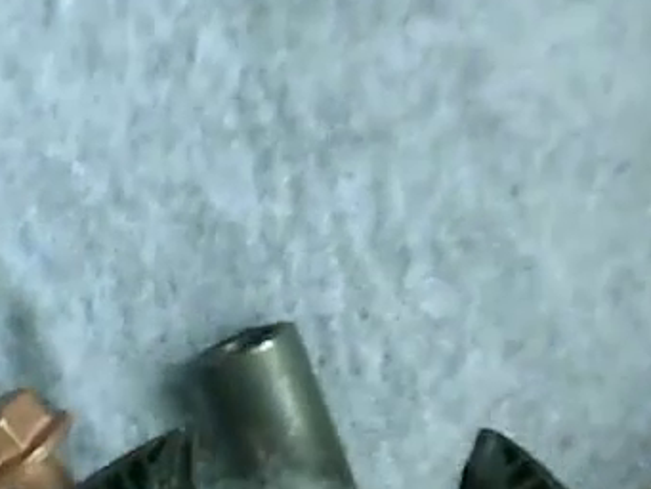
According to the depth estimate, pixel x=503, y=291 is 0.154 metres from the camera.
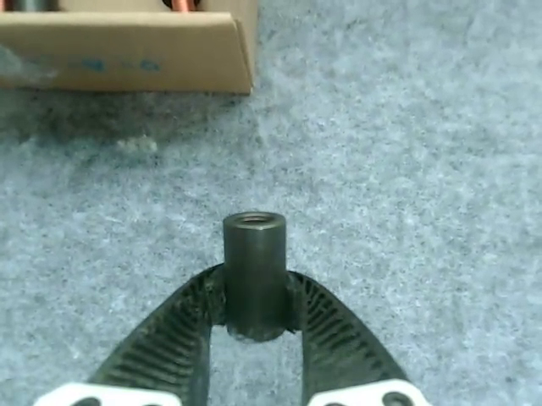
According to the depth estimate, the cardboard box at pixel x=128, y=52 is 0.142 metres from the camera.
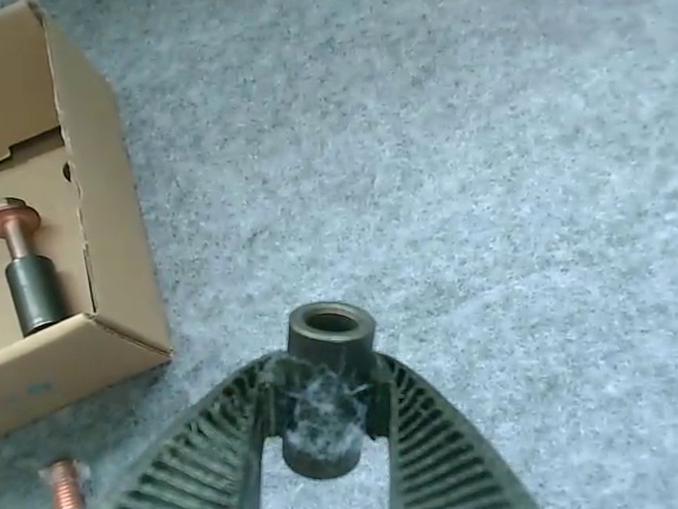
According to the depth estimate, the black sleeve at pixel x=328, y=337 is 0.106 metres from the camera.
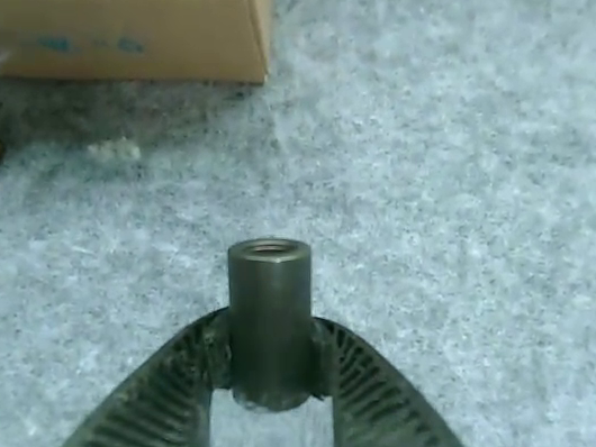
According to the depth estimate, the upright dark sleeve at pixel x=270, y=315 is 0.109 metres from the camera.
